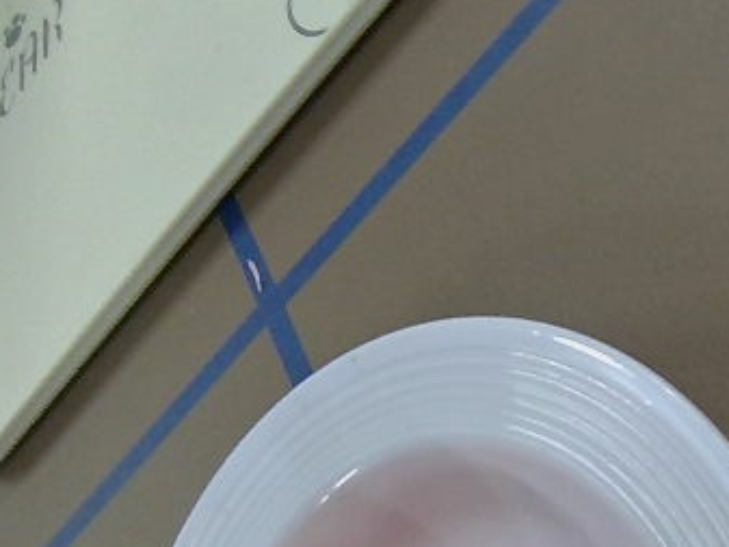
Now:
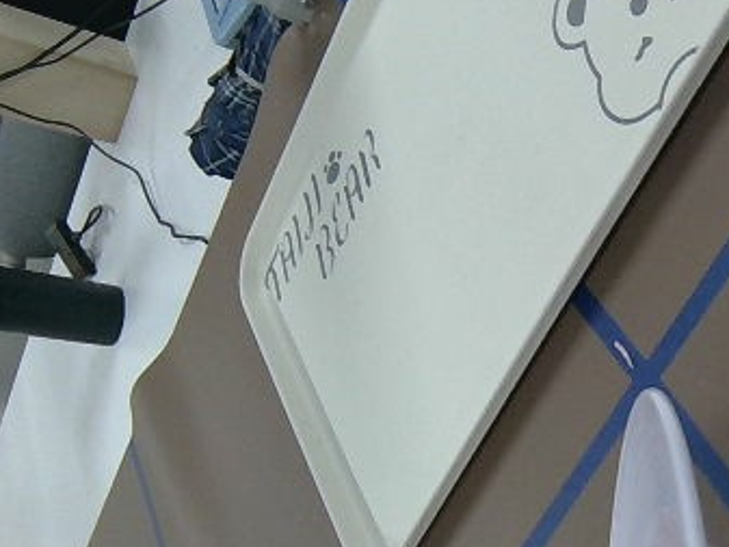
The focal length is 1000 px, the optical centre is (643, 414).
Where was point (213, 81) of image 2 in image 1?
out of view
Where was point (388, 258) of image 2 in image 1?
[46, 138]
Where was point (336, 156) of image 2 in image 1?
[20, 19]
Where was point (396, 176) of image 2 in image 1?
[75, 51]
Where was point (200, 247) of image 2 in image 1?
out of view
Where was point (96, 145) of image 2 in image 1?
out of view
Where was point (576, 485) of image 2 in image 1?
[180, 409]
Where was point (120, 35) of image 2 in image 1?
out of view
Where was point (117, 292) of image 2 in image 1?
out of view
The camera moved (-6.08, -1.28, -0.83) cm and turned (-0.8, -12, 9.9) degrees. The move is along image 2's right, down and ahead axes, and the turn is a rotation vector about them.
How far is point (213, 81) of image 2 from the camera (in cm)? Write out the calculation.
Match in image 1: out of view, so can't triangulate
Depth by eye ≈ 87.4 cm
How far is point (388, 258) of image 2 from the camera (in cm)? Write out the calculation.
Match in image 1: (46, 138)
Lens distortion: small
With the camera's turn undone = (46, 138) rotated by (0.8, 12, -9.9) degrees = (265, 230)
Disparity in x = 265 - 388 = -123 px
Pixels from centre = 265 - 643 = -378 px
Depth = (focal length × move right - pixels from centre × move ahead) / disparity = (1000 × (-6.08) - (-378) × (-0.83)) / (-123) = (-6080 - 313.74) / (-123) = -6393.74 / (-123) = 52.0 cm
